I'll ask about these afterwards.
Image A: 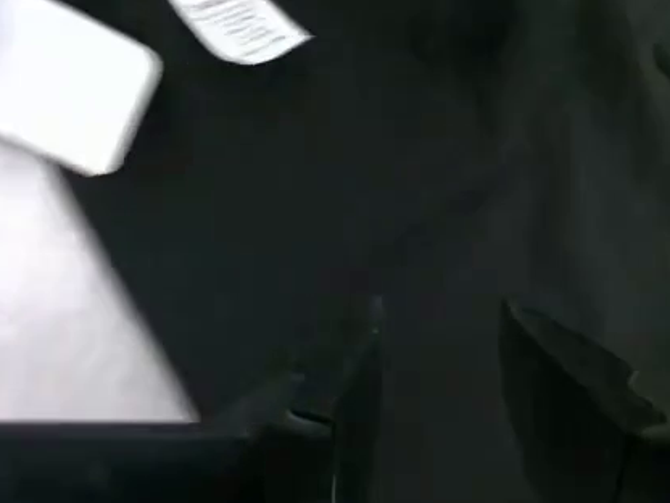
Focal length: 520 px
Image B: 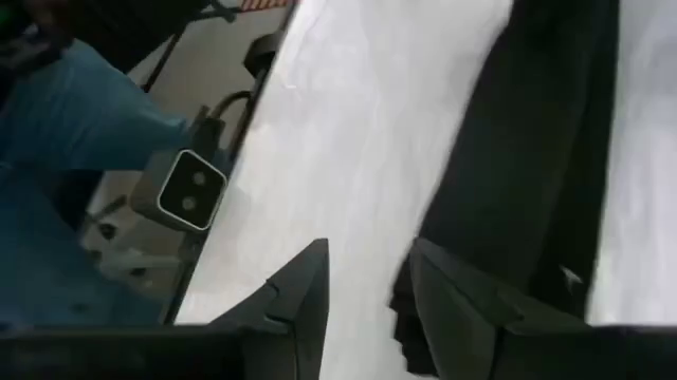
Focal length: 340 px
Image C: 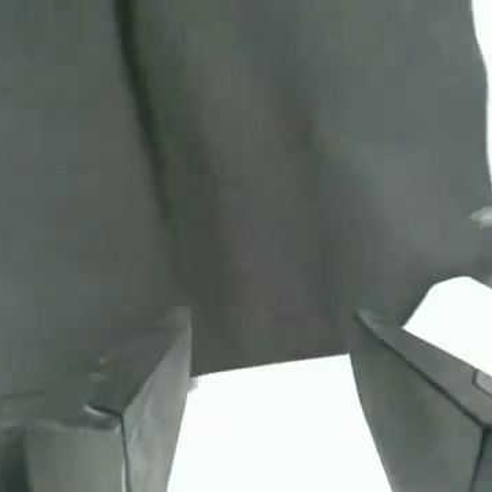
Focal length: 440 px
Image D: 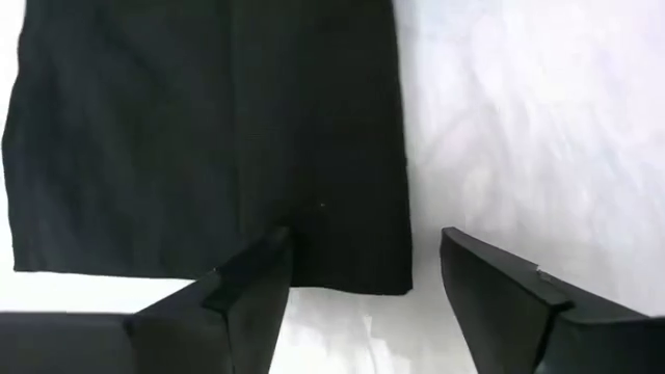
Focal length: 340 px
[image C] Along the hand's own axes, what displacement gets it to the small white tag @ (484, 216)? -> right: 2.8 in / up: 0.6 in / forward: 1.7 in
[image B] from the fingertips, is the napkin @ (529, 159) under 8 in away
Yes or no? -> yes
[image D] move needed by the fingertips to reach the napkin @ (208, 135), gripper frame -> left: 2.4 in / up: 1.2 in / forward: 1.4 in
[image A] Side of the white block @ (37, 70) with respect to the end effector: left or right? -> left
